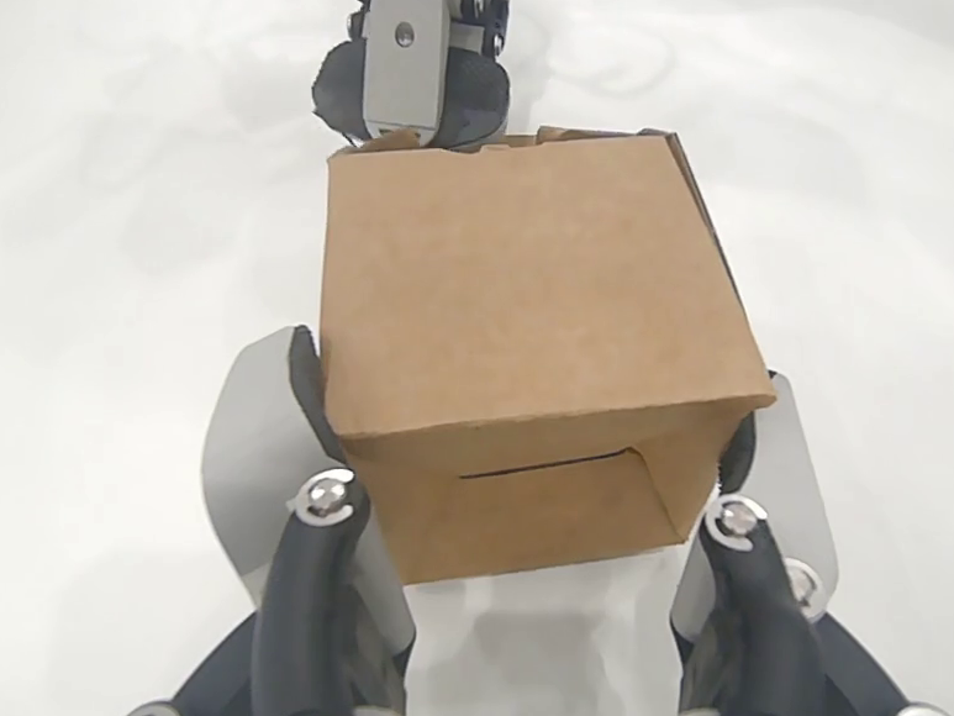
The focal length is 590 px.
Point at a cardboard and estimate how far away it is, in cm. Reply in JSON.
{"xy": [542, 353], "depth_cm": 10.4}
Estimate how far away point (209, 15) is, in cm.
29.9
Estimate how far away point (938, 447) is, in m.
0.199
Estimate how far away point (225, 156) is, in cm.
24.7
